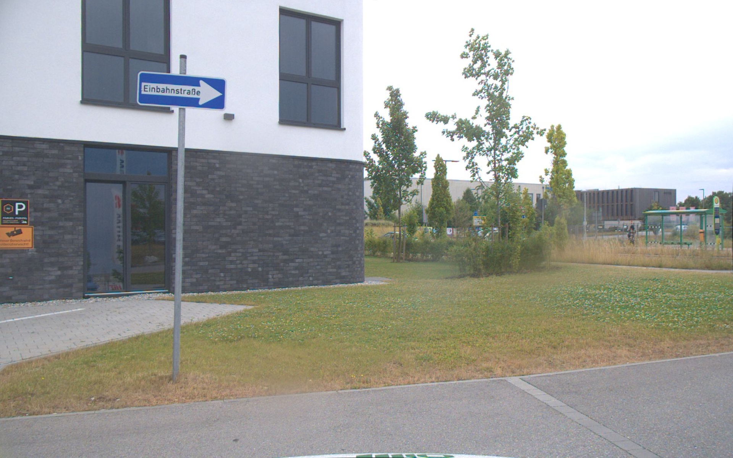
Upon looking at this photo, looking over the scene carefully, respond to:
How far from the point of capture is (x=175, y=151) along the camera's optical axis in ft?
41.9

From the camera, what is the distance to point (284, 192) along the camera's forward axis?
14040 millimetres

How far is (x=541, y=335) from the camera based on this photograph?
7.80 metres

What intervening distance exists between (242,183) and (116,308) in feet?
12.9

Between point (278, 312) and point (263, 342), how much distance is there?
89.9 inches

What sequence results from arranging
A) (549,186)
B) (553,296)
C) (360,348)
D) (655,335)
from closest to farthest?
(360,348)
(655,335)
(553,296)
(549,186)

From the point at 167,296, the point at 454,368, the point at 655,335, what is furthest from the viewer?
the point at 167,296

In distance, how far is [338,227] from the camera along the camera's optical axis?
48.7ft

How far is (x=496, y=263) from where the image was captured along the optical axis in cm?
1696

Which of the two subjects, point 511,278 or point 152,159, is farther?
point 511,278

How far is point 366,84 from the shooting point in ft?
51.6

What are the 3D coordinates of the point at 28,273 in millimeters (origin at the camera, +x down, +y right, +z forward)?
(833, -6292, 11279)

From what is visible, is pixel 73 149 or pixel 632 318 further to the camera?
pixel 73 149

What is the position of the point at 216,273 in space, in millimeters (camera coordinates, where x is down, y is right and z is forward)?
(975, -3342, 13205)

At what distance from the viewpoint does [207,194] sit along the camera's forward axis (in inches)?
517

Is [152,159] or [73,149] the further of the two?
[152,159]

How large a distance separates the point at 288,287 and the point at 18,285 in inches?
212

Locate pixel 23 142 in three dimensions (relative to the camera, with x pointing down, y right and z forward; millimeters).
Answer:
(-1428, -6310, 11161)

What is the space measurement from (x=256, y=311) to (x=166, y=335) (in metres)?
2.12

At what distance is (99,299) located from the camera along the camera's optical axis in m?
11.9

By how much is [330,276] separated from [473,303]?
4.87m

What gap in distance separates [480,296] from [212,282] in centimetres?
566

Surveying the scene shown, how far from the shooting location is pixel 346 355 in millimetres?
7004
